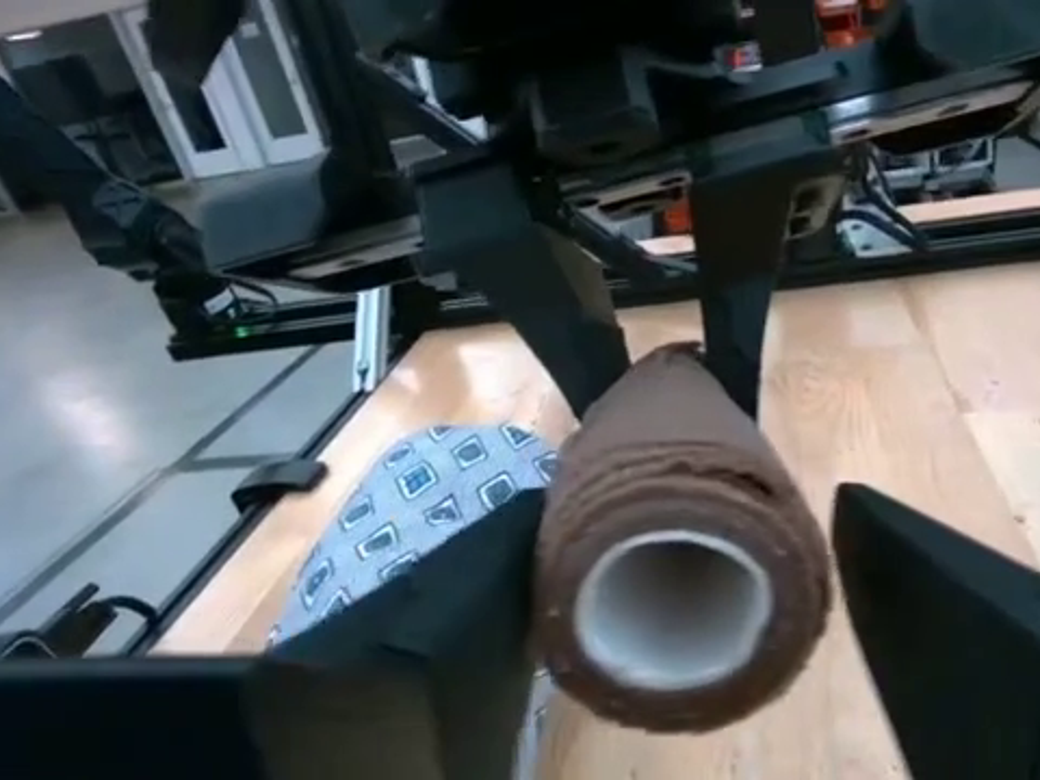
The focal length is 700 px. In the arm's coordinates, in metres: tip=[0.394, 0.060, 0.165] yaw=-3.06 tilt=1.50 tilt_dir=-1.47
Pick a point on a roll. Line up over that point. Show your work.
Roll: pixel (679, 573)
Going straight down, the gripper lands: below the image
Gap right in the image ≈ -0.002 m
Gap up in the image ≈ -0.024 m, after correcting for the viewing angle (in raw pixels, the point is above the landing spot)
Image right, in the arm's axes = (cos(yaw), sin(yaw)) = (cos(-3.06), sin(-3.06)) = (-0.997, -0.082)
Image up, in the arm's axes = (-sin(yaw), cos(yaw)) = (0.082, -0.997)
Move = gap right × image right + gap up × image up = -0.002 × (-0.997, -0.082) + (-0.024) × (0.082, -0.997) = (0.000, 0.024) m
New position = tip + move = (0.394, 0.060) + (0.000, 0.024) = (0.394, 0.084) m
Length of the move = √(0.000² + 0.024²) = 0.024 m
Lined up before moving (within 0.02 m)? 0.024 ≥ 0.02, so no
